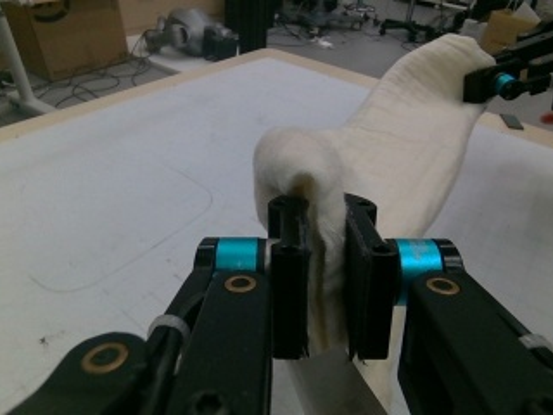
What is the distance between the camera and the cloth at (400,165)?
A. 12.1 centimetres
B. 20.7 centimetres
B. 20.7 centimetres
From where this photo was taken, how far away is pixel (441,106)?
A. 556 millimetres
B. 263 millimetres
B. 263 millimetres
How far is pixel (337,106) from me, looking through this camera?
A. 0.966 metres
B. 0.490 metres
B. 0.490 metres
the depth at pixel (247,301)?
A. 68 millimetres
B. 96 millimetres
A. 68 millimetres
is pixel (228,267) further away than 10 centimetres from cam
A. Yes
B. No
B. No
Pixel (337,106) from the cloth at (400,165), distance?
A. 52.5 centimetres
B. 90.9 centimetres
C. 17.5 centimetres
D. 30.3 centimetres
D. 30.3 centimetres
